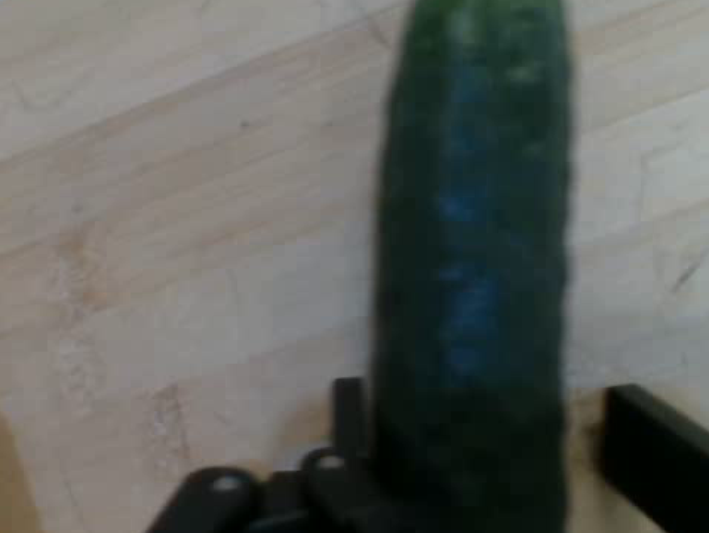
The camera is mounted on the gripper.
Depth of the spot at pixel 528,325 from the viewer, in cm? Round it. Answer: The camera is 17 cm from the spot at pixel 528,325.
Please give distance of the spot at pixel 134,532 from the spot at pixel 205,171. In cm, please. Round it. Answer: Around 9 cm.
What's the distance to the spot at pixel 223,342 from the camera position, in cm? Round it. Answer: 22 cm, roughly.
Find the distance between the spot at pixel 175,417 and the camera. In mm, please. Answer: The depth is 219 mm.
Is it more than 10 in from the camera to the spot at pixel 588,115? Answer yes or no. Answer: no
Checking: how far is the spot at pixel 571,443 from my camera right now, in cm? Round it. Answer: Depth: 20 cm.
